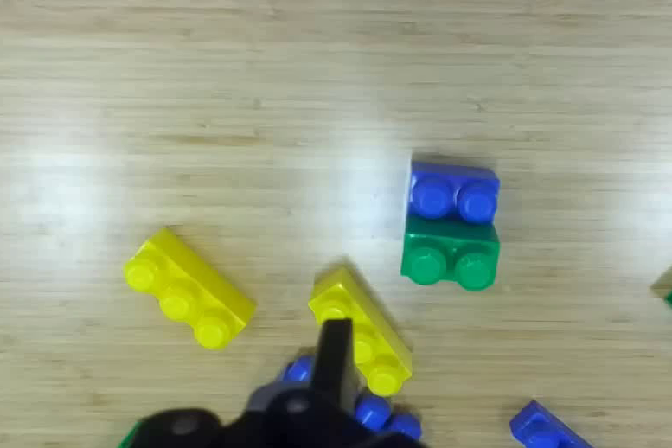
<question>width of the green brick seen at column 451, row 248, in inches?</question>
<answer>1.6 inches</answer>
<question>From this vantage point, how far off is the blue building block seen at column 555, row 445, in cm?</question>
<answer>52.2 centimetres</answer>
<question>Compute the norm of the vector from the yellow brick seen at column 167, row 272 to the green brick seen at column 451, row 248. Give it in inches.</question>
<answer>8.2 inches</answer>
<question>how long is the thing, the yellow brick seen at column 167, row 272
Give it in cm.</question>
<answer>9.3 centimetres</answer>
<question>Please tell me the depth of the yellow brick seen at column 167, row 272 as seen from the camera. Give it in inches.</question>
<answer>18.1 inches</answer>
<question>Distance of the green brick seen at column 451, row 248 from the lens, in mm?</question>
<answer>411 millimetres</answer>
